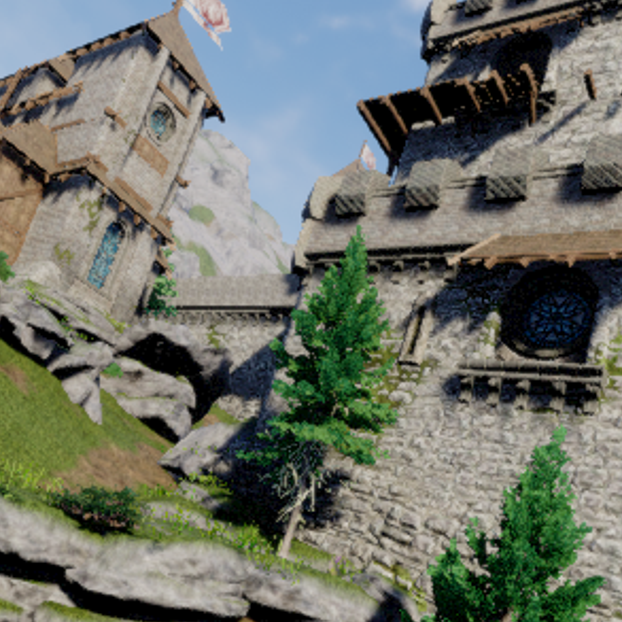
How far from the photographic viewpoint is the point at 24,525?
42.0ft

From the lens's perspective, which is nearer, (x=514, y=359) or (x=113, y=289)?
(x=514, y=359)

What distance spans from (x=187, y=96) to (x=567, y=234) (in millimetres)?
25767

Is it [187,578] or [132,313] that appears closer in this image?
[187,578]

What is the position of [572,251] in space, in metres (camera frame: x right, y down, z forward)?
(7.56, -1.54, 21.79)

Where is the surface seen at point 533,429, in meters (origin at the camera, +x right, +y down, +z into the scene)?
(6.46, 3.65, 20.72)

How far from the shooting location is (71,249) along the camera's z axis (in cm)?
3393

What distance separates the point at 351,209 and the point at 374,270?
293cm

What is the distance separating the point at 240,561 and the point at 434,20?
33.0 metres

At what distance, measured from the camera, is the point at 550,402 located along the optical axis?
20.7 metres

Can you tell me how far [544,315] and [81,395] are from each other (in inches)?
644

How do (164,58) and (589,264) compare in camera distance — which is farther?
(164,58)

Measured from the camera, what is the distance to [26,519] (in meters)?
12.9

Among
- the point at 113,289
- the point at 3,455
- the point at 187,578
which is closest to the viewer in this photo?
the point at 187,578

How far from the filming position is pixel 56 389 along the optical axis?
78.0ft

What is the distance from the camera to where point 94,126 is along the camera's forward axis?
37.0 meters

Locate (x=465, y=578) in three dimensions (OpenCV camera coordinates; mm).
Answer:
(2529, 4462, 11066)

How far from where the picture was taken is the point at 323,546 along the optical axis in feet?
68.9

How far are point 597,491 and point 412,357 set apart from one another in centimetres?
728

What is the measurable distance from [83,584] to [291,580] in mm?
4678

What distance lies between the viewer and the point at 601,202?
23037mm

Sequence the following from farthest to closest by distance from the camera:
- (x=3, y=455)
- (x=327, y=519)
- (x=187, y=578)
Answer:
1. (x=327, y=519)
2. (x=3, y=455)
3. (x=187, y=578)

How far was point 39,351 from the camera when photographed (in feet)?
78.2
